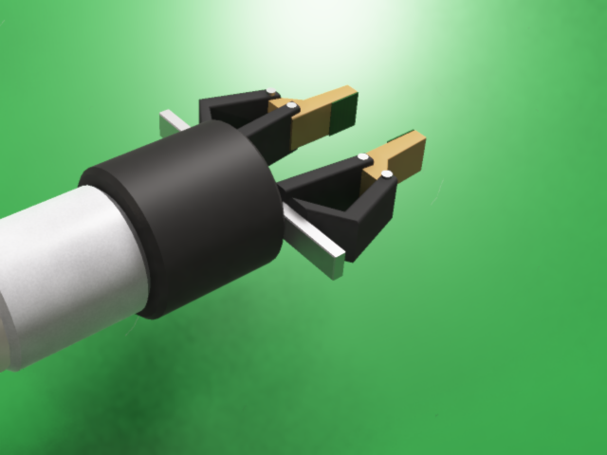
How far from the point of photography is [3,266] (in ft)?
1.21

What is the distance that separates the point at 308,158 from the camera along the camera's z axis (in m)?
0.58

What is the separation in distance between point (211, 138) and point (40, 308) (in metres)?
0.10

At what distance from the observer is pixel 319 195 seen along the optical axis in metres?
0.45

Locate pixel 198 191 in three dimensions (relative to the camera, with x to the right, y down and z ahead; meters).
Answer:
(-0.040, -0.014, 0.405)

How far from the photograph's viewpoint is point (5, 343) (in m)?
0.37

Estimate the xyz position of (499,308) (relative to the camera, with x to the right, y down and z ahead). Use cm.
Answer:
(10.5, 4.3, 56.5)

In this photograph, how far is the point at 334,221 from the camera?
0.42m

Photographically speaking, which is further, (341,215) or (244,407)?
(244,407)

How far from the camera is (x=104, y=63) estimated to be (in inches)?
22.94

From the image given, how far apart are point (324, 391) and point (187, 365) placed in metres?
0.07

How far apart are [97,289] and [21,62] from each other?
9.10 inches

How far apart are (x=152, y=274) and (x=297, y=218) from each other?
6.5cm

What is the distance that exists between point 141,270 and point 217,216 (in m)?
0.04

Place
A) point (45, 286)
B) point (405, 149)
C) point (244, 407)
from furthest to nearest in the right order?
point (244, 407) → point (405, 149) → point (45, 286)

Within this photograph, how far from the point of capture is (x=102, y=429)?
497mm

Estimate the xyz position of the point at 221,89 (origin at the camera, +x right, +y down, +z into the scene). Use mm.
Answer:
(-46, -77, 590)

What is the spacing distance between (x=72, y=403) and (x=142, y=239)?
139mm

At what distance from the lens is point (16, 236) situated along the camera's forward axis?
0.38 metres

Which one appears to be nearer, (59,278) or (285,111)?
(59,278)

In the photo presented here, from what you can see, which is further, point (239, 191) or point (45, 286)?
point (239, 191)

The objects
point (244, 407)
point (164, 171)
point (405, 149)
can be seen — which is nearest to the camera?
point (164, 171)

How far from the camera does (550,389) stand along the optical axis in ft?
1.81
